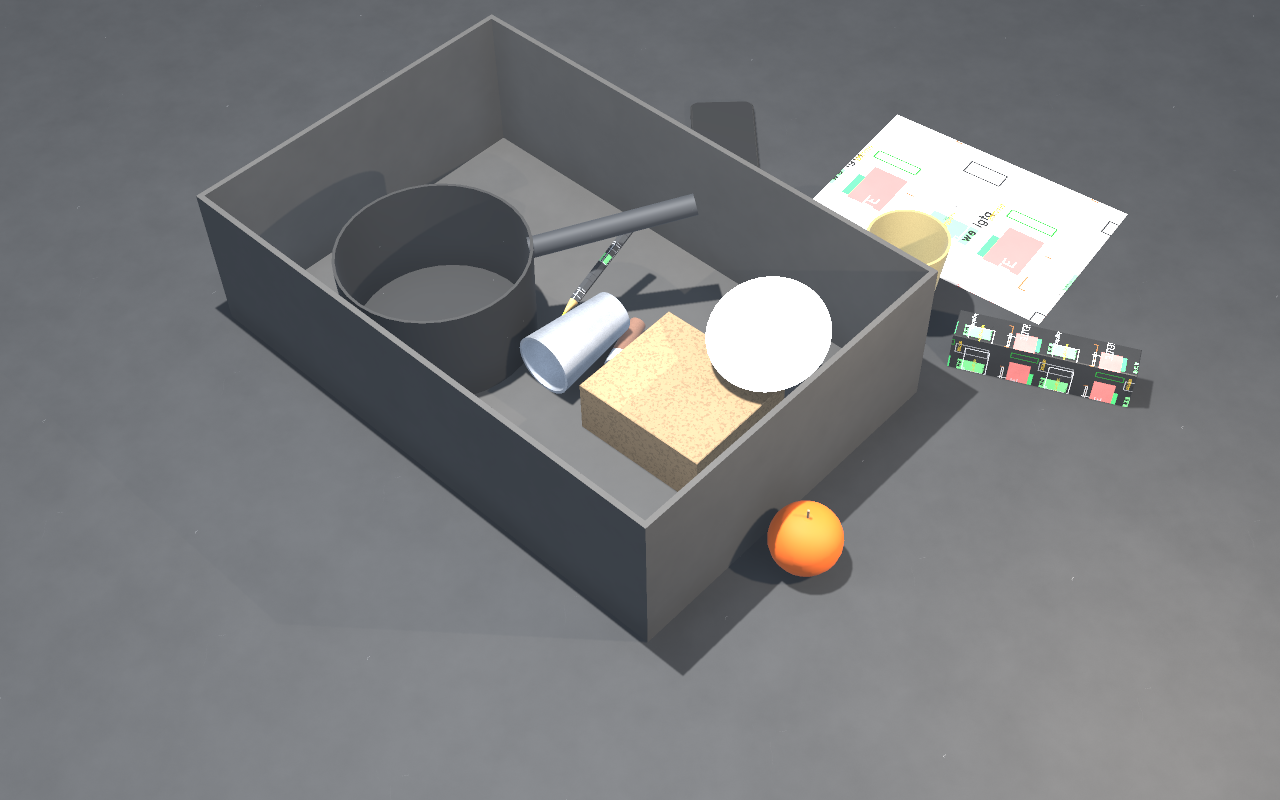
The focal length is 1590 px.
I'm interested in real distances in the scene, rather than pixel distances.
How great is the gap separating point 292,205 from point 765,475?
597 millimetres

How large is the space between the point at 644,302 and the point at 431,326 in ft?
0.879

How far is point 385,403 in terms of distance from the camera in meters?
1.525

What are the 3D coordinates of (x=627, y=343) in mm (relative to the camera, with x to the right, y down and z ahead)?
(-13, -58, 1627)

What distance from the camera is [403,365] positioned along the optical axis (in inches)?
56.76

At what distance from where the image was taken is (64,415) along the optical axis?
5.251 feet

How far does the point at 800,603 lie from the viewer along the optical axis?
144.0 cm

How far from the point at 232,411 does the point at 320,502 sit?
15.6cm

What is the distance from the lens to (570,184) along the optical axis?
181.4cm

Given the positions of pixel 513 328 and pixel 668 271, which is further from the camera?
pixel 668 271

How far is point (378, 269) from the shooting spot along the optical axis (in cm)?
168.4

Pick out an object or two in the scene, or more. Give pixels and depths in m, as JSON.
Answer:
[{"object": "bowl", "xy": [768, 334], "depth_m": 1.547}, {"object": "cup", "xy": [574, 341], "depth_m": 1.572}]

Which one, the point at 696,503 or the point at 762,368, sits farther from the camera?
the point at 762,368

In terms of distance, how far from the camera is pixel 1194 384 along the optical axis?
63.24 inches

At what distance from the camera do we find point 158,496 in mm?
1531

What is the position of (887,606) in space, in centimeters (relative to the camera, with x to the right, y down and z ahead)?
(22.3, 18.6, 143.7)

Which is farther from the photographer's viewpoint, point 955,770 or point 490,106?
point 490,106

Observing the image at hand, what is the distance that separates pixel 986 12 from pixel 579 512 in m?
1.015
